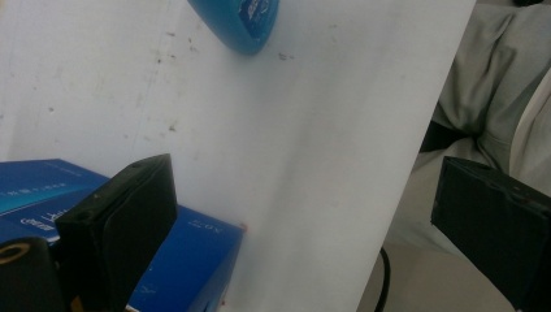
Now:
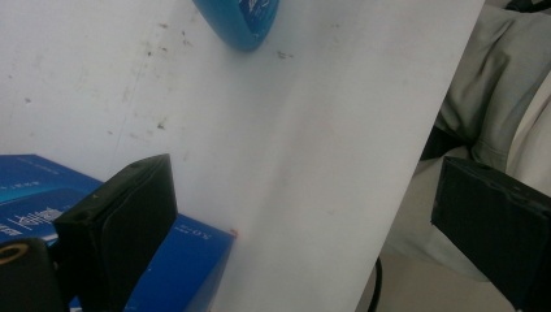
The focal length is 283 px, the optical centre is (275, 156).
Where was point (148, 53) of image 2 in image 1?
[158, 61]
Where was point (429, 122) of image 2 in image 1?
[427, 117]
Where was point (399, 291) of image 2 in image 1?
[413, 284]
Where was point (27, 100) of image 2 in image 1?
[51, 109]
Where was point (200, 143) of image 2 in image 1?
[209, 143]
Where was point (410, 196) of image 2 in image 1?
[415, 188]
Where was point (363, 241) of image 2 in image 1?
[366, 231]
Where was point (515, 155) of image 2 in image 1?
[519, 144]
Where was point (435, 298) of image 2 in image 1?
[450, 290]
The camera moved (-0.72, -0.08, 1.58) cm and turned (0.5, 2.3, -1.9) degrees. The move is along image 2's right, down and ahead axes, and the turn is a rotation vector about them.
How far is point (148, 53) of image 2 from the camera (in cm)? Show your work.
Match in image 1: (158, 61)
Lens distortion: small
Without the rotation = (158, 61) rotated by (-0.5, -2.3, 1.9) degrees = (148, 58)
Disparity in y = 58 - 53 = 5 px, too small to triangulate
Depth by eye ≈ 29.0 cm
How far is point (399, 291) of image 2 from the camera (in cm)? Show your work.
Match in image 1: (413, 284)
Lens distortion: small
Without the rotation = (413, 284) rotated by (-0.5, -2.3, 1.9) degrees = (395, 289)
Disparity in x = 395 - 399 = -4 px, too small to triangulate
Depth by eye ≈ 94.9 cm
